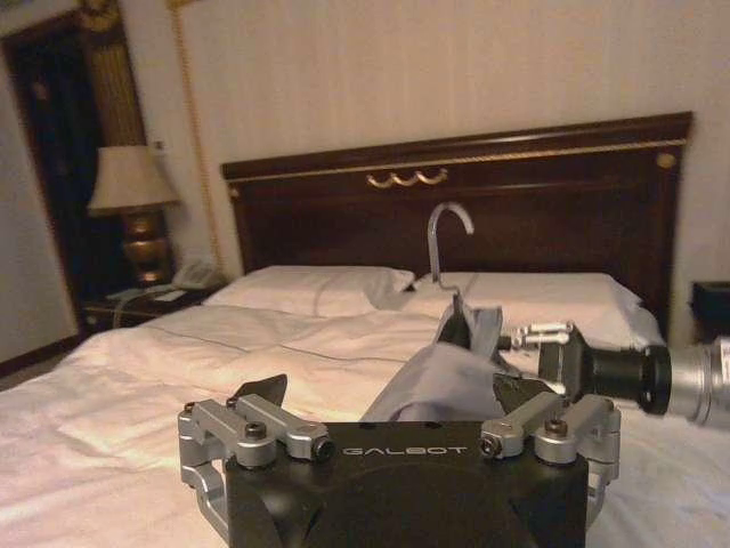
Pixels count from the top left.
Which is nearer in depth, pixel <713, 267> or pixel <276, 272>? pixel <713, 267>
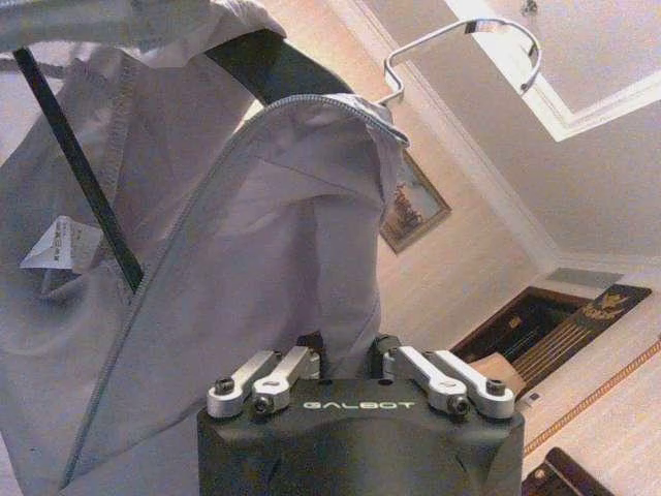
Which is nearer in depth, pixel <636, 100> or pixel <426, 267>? pixel <636, 100>
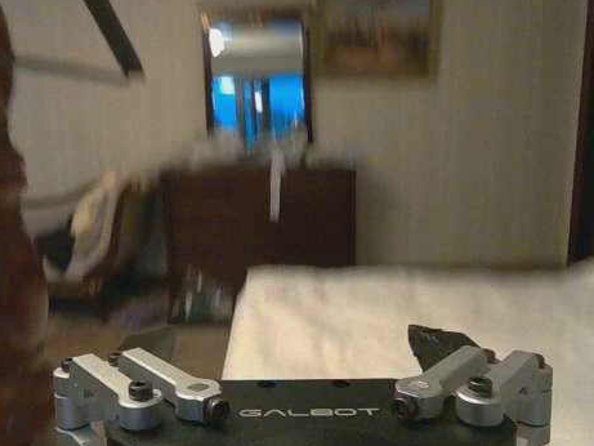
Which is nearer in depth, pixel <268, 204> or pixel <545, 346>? pixel <545, 346>
